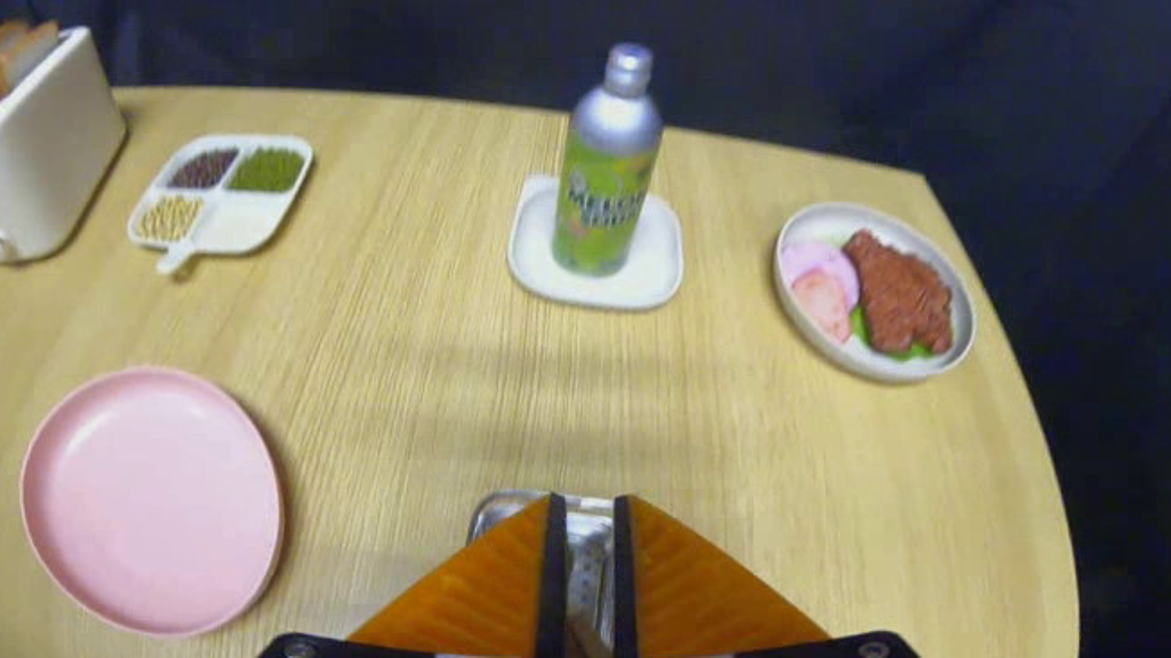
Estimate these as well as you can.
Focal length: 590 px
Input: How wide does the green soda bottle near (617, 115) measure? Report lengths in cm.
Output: 5.4 cm
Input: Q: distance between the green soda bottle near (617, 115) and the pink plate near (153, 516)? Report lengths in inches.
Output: 15.9 in
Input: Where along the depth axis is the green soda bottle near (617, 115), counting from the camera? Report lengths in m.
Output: 0.333 m
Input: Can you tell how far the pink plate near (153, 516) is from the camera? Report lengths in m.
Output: 0.252 m
